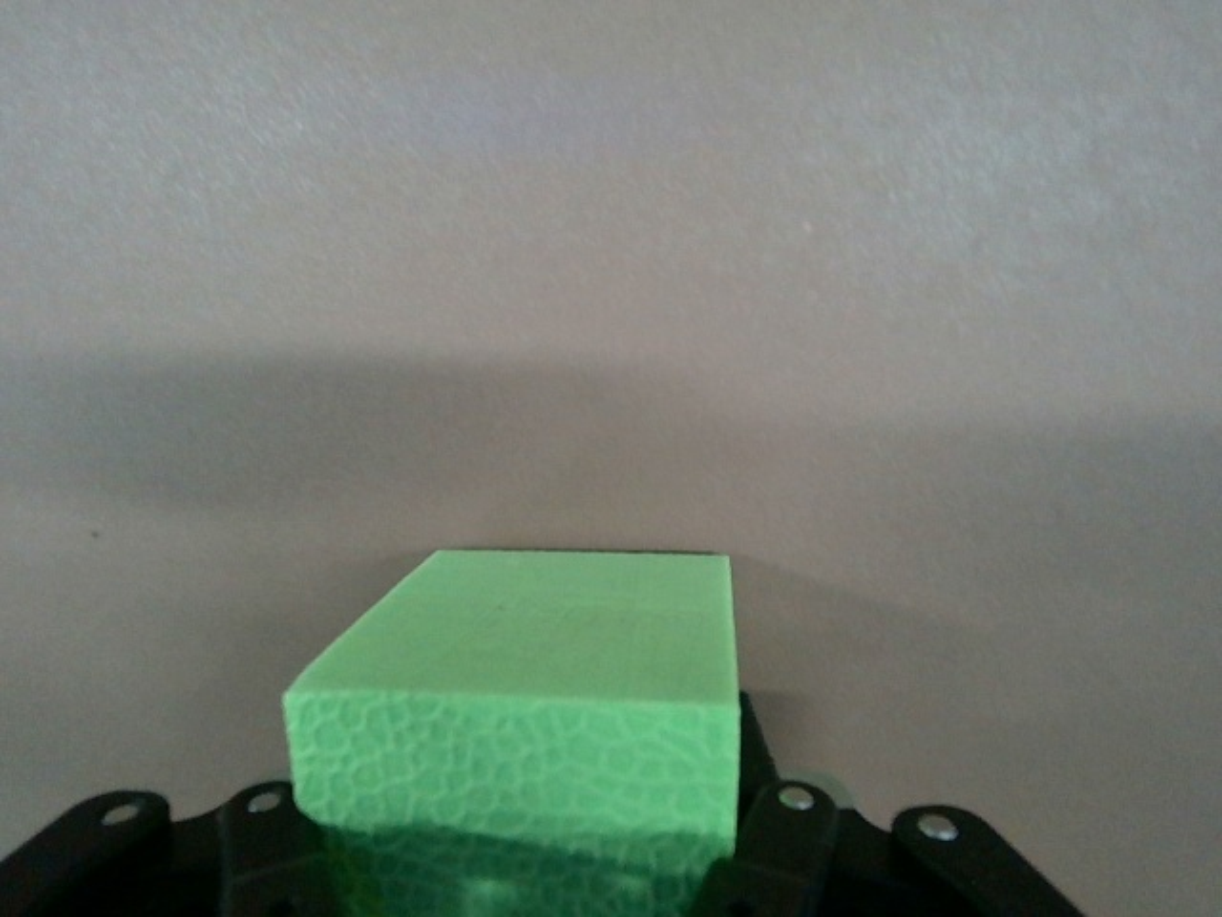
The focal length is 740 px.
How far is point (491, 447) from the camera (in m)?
0.149
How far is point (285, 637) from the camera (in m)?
0.162
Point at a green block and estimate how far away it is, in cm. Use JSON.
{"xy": [516, 736], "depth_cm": 9.6}
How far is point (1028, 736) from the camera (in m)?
0.154
